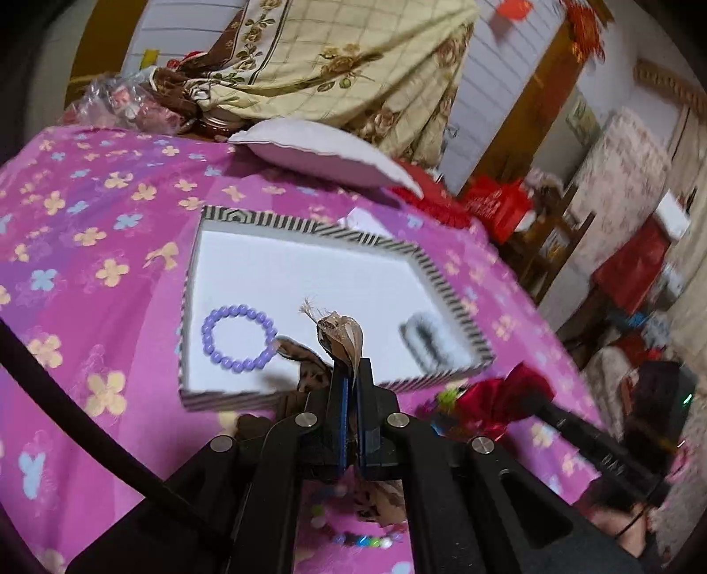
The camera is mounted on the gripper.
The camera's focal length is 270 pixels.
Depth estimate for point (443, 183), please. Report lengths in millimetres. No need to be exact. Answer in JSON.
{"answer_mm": 1068}
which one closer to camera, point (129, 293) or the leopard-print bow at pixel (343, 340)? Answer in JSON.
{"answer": "leopard-print bow at pixel (343, 340)"}
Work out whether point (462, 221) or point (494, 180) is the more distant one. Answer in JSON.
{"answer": "point (494, 180)"}
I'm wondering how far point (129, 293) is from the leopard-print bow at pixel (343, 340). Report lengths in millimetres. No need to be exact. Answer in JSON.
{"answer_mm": 214}
